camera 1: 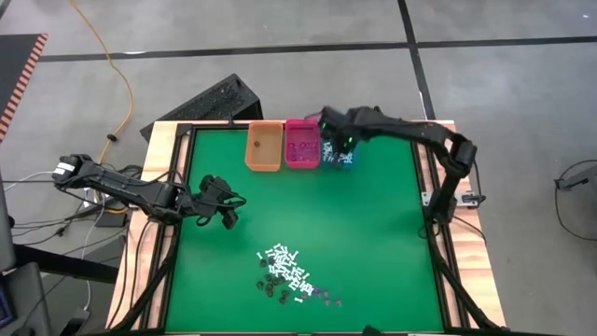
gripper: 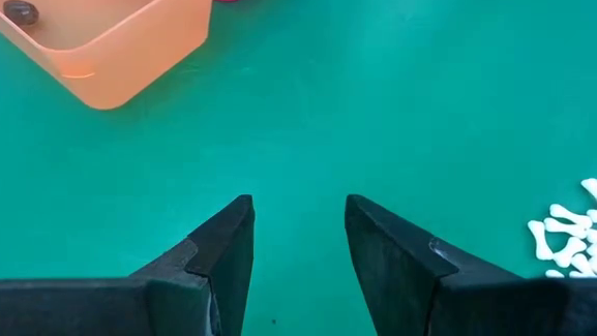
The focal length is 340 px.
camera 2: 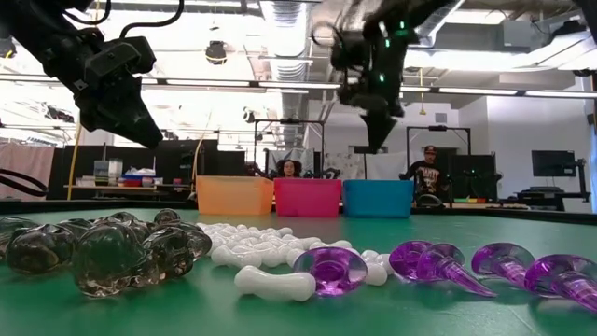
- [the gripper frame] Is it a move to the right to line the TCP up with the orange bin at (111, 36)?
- no
